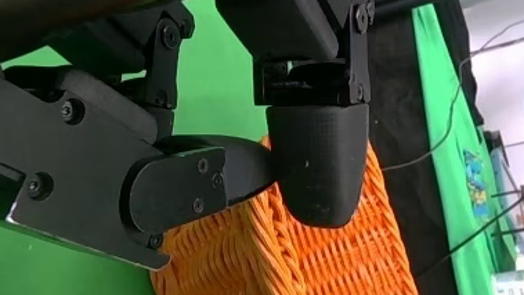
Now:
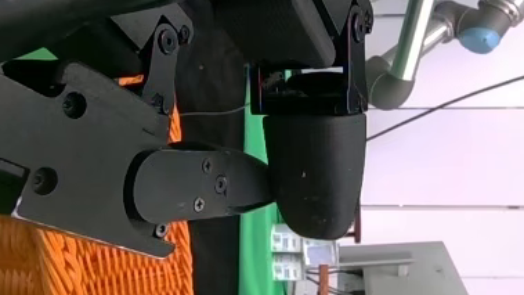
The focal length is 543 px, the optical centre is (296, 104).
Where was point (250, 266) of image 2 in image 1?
out of view
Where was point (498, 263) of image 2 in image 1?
out of view
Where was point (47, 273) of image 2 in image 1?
out of view
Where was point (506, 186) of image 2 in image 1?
out of view
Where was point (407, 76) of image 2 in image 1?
out of view
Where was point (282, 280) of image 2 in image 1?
out of view
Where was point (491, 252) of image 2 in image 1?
out of view
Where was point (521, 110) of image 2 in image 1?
out of view
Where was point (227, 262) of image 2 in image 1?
out of view
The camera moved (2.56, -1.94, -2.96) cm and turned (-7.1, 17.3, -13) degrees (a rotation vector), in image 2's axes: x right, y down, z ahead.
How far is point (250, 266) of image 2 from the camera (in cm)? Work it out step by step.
Same point in image 1: out of view, so can't triangulate
Estimated depth: about 93.5 cm
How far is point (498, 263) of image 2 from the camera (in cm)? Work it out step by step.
Same point in image 1: out of view, so can't triangulate
Estimated depth: about 221.0 cm
